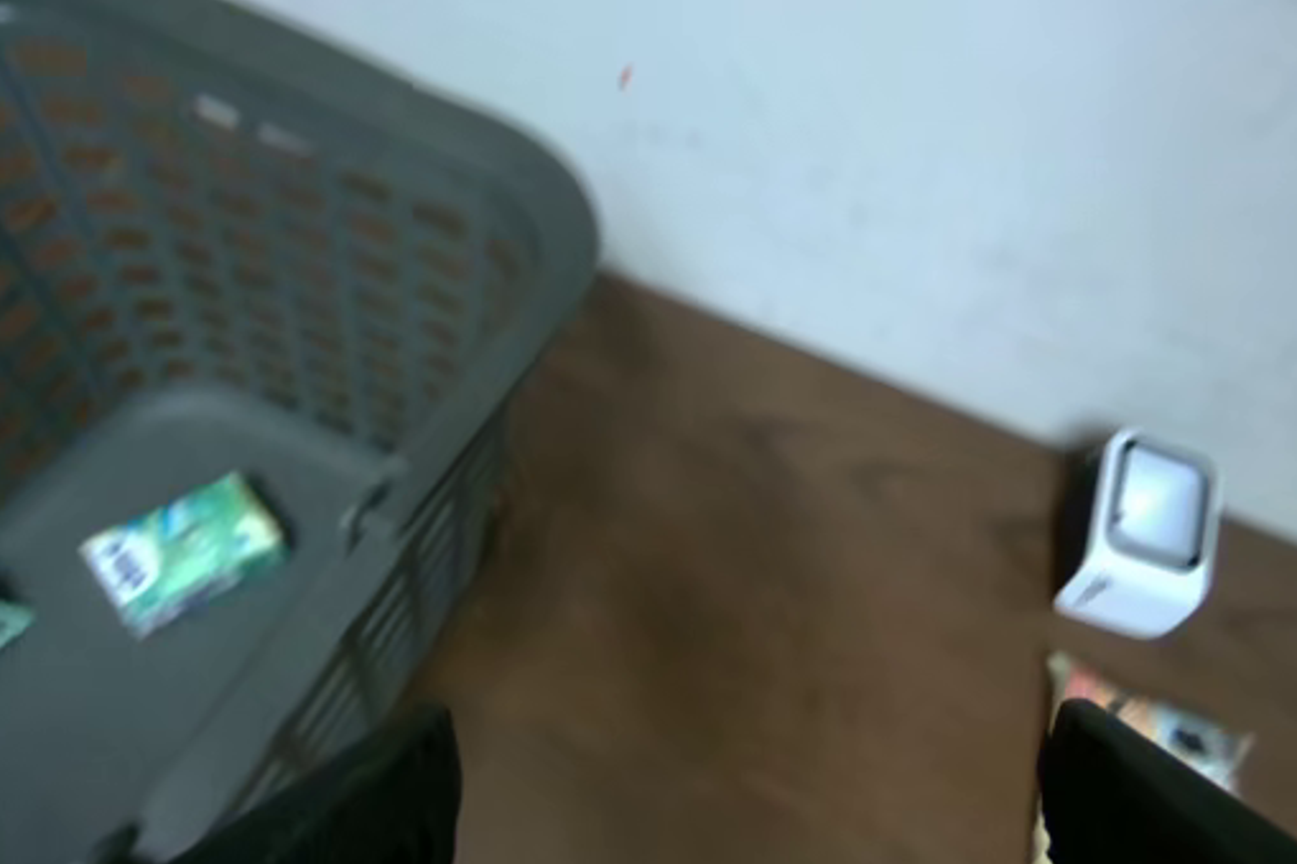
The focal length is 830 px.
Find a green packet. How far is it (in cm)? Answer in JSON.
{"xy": [187, 551], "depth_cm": 41.2}
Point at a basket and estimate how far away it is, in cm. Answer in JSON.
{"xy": [261, 253], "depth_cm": 39.3}
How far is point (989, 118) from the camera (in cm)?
49.3
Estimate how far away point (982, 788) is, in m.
0.511
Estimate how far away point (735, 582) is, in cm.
54.8
